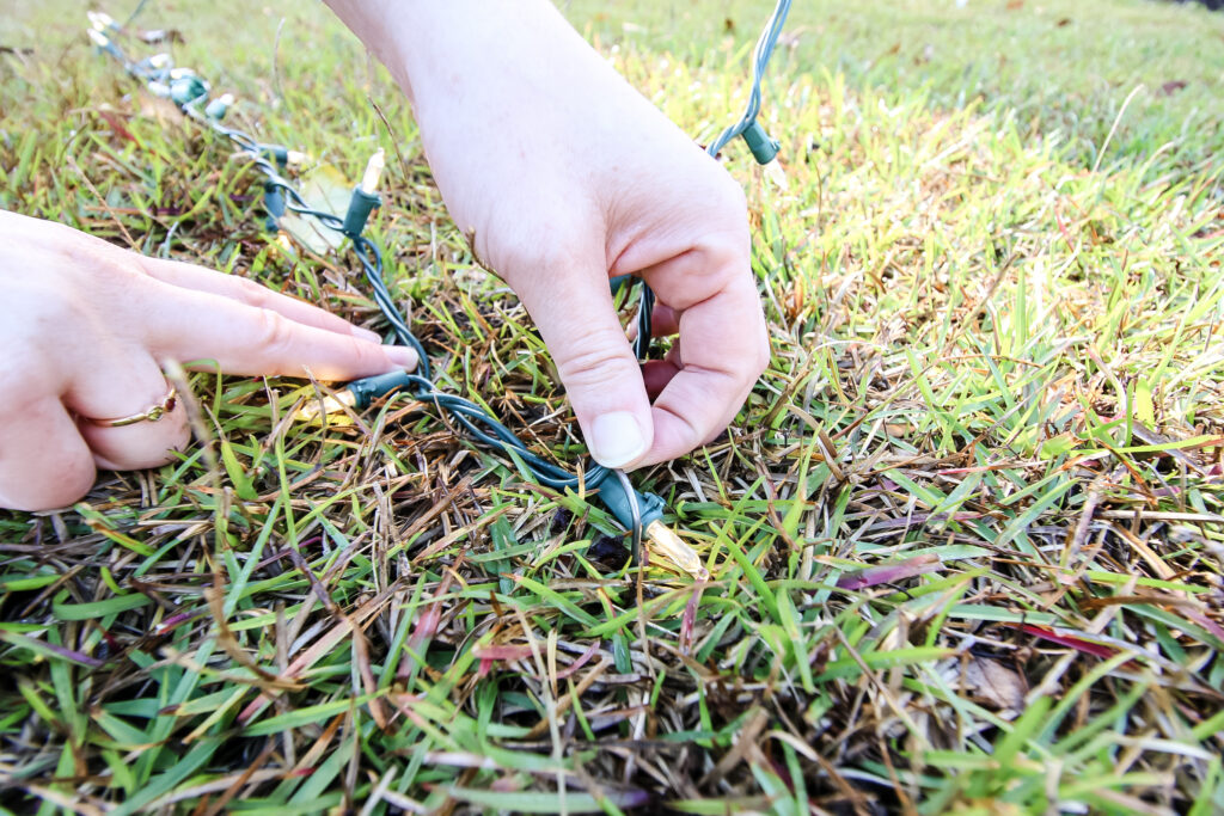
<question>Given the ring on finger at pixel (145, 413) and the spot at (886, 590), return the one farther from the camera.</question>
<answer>The ring on finger at pixel (145, 413).</answer>
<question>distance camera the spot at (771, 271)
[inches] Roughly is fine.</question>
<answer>8 in.</answer>
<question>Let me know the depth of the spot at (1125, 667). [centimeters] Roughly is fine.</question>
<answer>12 cm.</answer>
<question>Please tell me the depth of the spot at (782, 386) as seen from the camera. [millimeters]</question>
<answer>179 mm.</answer>
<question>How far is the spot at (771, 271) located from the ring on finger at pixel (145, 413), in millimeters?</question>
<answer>153 mm.</answer>
